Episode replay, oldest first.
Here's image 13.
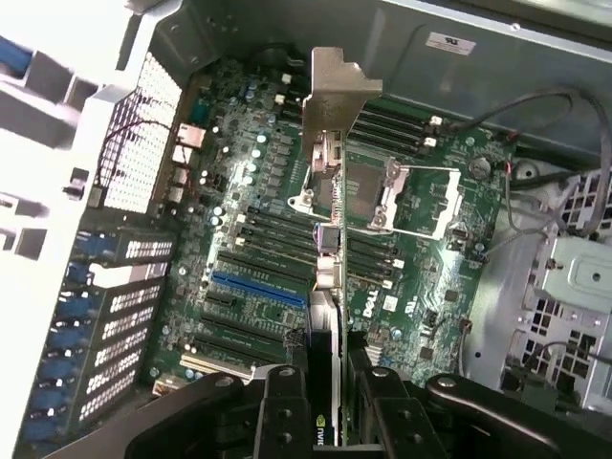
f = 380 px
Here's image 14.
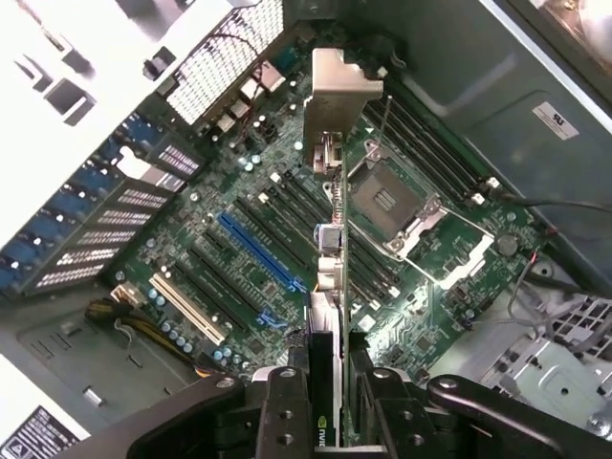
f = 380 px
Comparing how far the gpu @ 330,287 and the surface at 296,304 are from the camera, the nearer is the gpu @ 330,287.
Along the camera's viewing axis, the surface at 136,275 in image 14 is 34.6 centimeters out.
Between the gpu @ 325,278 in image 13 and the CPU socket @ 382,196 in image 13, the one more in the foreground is the gpu.
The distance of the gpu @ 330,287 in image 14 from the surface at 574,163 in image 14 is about 22.6 centimeters.
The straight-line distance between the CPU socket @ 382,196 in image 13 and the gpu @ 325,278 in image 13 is 21.5 centimeters.
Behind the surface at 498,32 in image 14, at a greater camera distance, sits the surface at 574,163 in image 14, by 4.6 centimeters.
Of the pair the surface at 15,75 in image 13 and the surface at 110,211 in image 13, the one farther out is the surface at 15,75 in image 13.
